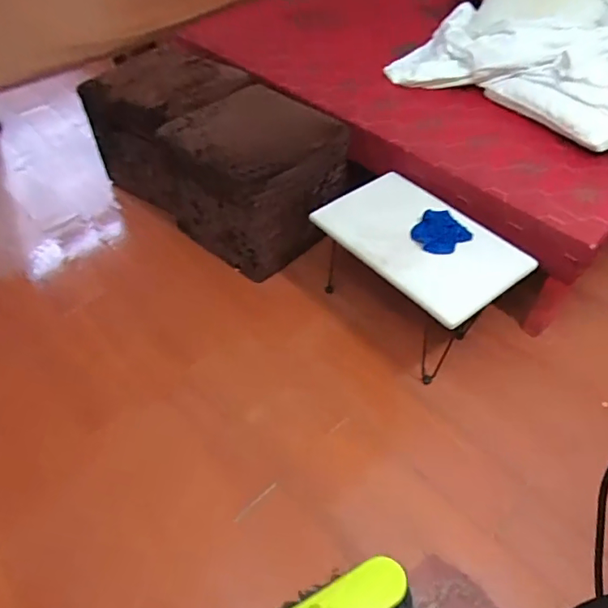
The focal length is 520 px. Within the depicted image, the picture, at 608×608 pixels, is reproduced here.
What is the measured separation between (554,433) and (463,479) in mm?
264

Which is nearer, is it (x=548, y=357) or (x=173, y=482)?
(x=173, y=482)

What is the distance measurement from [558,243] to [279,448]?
2.715 ft

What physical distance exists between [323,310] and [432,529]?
0.640m

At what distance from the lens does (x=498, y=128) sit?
1425 millimetres

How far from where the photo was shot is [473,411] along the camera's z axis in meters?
1.321

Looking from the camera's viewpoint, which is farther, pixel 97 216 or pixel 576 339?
pixel 97 216

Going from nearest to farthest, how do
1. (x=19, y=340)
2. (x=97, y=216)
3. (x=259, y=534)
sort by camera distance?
(x=259, y=534), (x=19, y=340), (x=97, y=216)

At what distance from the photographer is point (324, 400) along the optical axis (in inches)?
53.45

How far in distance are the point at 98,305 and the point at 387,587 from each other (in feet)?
3.551

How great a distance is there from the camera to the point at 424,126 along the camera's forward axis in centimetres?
146.1

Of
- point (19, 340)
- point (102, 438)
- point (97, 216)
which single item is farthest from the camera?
point (97, 216)

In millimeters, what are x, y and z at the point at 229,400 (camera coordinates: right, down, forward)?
(-199, 255, 1383)

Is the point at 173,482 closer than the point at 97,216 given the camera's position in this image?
Yes

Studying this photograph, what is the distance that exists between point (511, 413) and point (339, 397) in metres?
0.438

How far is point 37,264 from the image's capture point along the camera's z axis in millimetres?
1671

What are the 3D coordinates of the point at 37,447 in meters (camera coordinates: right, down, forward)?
(-0.661, 0.355, 1.291)

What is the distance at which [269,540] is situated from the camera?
1.154 metres

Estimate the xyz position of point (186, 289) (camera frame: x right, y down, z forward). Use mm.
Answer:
(-360, -46, 1587)

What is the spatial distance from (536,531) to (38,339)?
4.459 ft

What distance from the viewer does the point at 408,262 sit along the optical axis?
121.8 cm

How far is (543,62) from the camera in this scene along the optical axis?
137.4cm

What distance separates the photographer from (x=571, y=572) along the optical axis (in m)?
1.106
